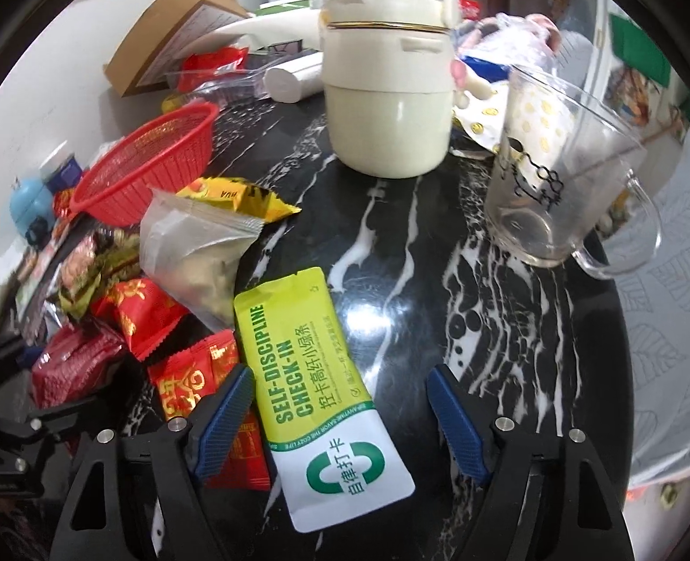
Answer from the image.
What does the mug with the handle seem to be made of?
Clear glass or plastic
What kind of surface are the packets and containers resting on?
They are on a shiny black table with white marble-like veins.
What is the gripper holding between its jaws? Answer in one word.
Nothing
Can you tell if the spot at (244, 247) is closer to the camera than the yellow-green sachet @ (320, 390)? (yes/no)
no
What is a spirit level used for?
A spirit level is used to check whether a surface is perfectly horizontal or vertical.
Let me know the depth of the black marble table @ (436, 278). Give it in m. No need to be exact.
~0.15 metres
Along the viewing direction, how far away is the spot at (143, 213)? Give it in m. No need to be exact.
~0.19 metres
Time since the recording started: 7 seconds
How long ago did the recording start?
The recording started 7 seconds ago.
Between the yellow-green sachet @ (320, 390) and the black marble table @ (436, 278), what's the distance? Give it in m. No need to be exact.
~0.09 metres
